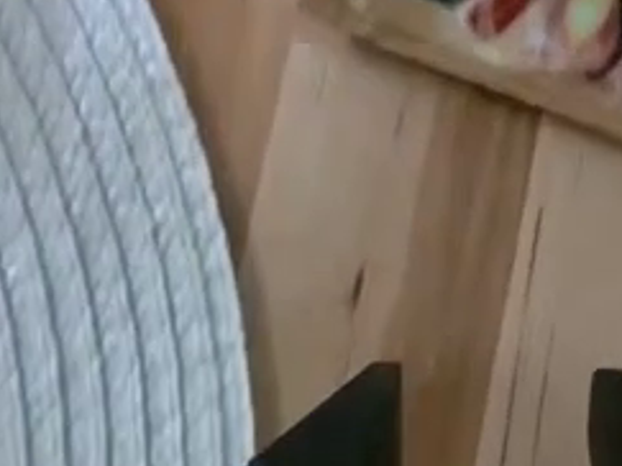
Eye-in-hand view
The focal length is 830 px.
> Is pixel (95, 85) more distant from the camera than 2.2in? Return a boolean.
True
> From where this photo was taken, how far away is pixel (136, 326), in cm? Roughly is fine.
The depth of pixel (136, 326) is 13cm.
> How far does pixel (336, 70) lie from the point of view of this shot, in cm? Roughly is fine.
From the viewpoint of this photo, pixel (336, 70) is 14cm away.
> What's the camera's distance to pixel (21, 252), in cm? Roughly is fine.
Pixel (21, 252) lies at roughly 13cm from the camera.
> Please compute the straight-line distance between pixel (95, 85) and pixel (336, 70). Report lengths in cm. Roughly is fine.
A straight line from pixel (95, 85) to pixel (336, 70) would be 4cm long.
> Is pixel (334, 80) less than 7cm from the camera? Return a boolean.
False
